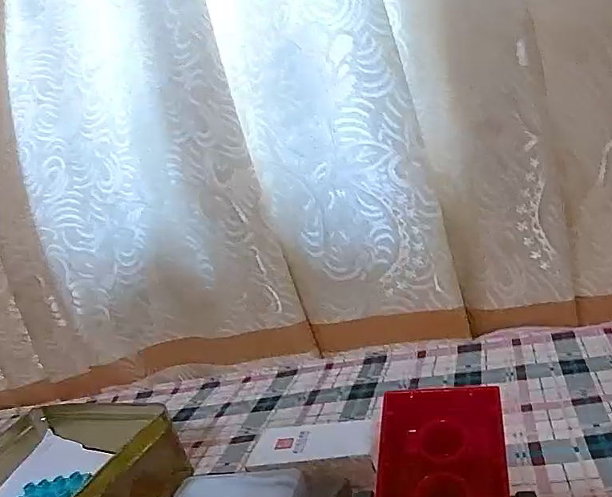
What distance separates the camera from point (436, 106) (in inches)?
15.65

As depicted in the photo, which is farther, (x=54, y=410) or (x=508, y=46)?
(x=54, y=410)

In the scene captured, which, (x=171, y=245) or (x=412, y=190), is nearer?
(x=412, y=190)

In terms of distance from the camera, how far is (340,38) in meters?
0.388

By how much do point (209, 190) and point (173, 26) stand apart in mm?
162

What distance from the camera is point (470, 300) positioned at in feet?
1.411

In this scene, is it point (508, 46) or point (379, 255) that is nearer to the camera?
point (508, 46)

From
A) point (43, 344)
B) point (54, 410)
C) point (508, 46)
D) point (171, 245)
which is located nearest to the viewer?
point (508, 46)

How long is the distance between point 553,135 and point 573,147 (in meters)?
0.019

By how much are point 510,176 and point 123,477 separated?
0.367m

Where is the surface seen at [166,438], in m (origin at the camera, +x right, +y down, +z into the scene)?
(-0.100, 0.119, 0.307)

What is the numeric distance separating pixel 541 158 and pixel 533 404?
20.7 centimetres

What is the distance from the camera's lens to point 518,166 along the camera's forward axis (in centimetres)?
38.5

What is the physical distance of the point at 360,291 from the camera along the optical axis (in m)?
0.450

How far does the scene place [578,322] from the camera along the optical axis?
400mm

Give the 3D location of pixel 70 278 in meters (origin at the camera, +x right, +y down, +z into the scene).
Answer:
(-0.269, 0.016, 0.515)

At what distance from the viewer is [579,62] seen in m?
0.341

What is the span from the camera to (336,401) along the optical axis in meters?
0.376

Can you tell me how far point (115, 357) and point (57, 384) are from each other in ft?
0.385

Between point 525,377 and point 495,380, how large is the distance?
0.076 feet

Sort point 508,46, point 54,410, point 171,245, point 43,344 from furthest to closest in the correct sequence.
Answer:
point 43,344, point 171,245, point 54,410, point 508,46

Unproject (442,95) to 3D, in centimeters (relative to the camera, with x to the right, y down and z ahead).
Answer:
(10.6, -13.3, 39.4)

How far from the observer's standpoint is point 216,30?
1.401ft
